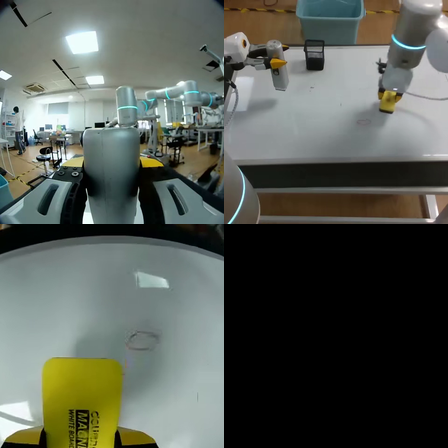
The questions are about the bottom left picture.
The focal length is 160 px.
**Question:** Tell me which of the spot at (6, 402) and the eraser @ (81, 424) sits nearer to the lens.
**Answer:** the eraser @ (81, 424)

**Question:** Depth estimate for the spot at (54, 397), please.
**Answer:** 8.2 cm

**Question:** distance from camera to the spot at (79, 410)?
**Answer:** 8.3 cm

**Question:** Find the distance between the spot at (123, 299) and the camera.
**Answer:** 18.9 cm

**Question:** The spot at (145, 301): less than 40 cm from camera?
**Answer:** yes

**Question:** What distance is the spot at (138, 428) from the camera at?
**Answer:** 16.8 cm

